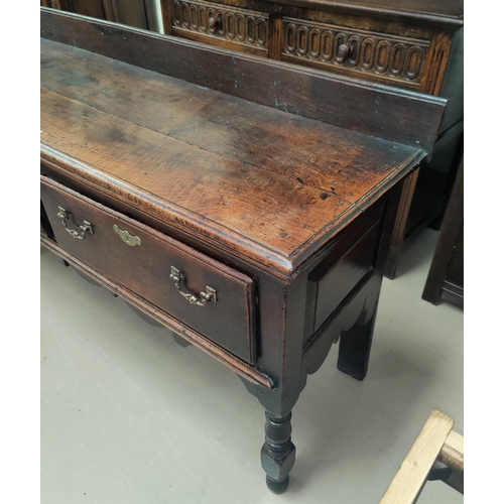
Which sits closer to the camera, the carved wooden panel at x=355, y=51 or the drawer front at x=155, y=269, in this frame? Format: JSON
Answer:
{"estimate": "drawer front"}
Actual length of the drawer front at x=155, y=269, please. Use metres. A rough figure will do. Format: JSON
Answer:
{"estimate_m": 0.5}
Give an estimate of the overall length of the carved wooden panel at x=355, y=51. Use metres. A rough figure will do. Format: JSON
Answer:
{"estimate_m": 0.4}
